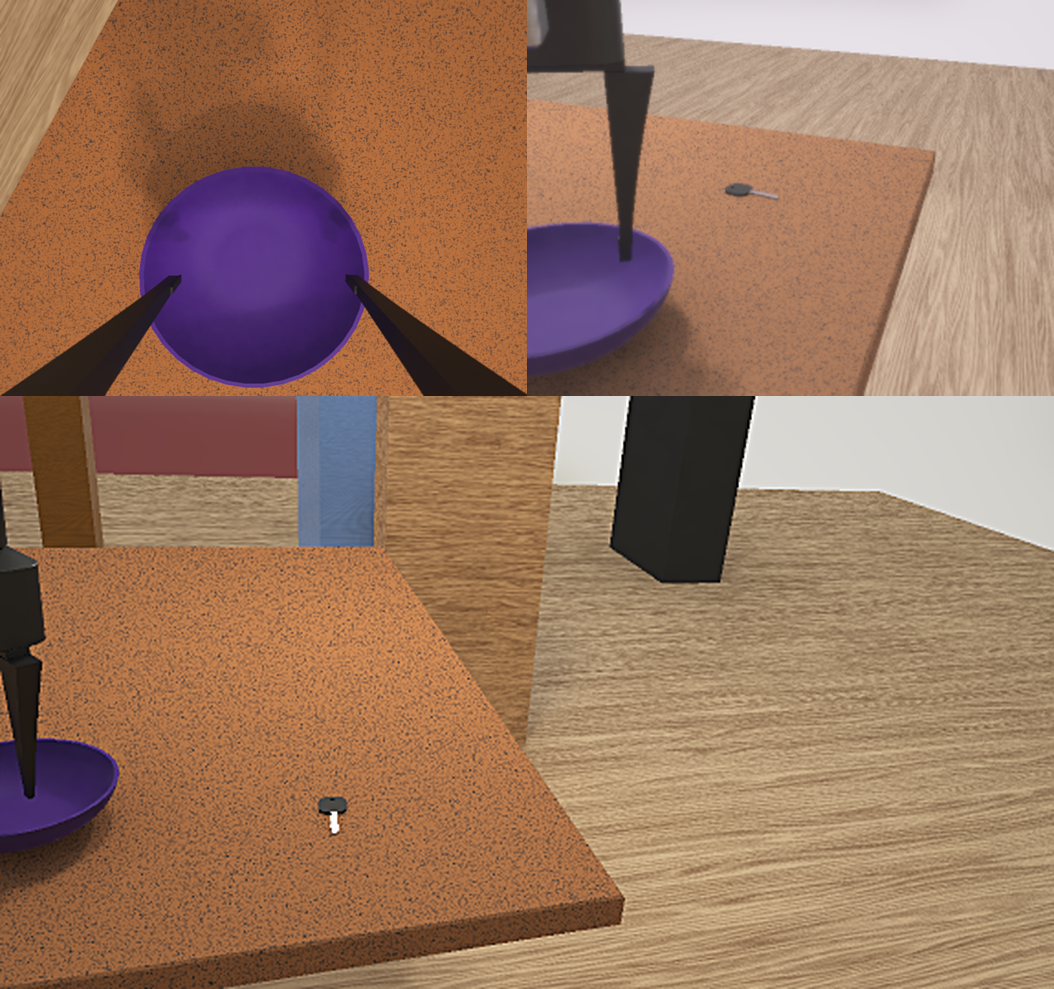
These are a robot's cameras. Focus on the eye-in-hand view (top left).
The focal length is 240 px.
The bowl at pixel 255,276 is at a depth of 0.19 meters.
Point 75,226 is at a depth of 0.19 meters.
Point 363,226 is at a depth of 0.19 meters.
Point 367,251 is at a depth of 0.20 meters.
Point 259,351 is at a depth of 0.18 meters.
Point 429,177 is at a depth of 0.19 meters.
